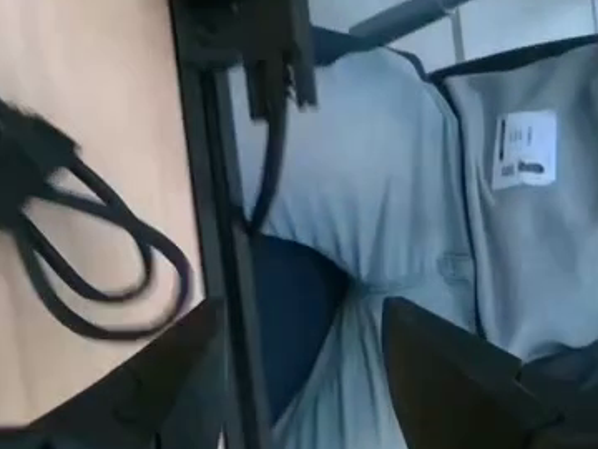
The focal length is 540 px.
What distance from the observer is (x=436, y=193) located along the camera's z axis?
57.8cm

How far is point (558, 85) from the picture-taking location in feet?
1.971

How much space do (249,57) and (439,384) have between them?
0.117 m

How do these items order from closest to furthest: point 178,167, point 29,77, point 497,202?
point 29,77
point 178,167
point 497,202

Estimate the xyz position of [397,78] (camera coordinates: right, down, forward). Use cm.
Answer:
(10.5, -15.6, 58.8)

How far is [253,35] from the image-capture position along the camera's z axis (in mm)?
162

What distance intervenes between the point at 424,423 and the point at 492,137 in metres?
0.565

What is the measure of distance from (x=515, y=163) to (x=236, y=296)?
1.560ft

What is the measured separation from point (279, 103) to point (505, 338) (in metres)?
0.476

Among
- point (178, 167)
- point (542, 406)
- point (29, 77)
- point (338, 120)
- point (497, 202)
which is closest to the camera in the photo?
point (542, 406)

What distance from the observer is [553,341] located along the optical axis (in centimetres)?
55.5

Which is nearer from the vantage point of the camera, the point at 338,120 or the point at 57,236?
the point at 57,236

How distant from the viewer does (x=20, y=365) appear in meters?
0.130

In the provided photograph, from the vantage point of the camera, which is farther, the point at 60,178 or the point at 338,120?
the point at 338,120

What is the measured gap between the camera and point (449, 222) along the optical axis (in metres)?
0.584

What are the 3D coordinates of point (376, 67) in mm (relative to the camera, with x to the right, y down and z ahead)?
(80, -166, 579)

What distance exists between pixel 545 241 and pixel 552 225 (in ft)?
0.059

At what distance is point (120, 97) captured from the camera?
156mm

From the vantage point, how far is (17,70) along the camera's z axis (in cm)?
13.4

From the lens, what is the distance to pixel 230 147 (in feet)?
0.595

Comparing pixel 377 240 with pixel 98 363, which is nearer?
pixel 98 363

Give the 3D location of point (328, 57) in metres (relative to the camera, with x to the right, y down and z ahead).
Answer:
(0.029, -0.175, 0.569)

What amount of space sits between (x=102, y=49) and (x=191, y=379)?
116mm
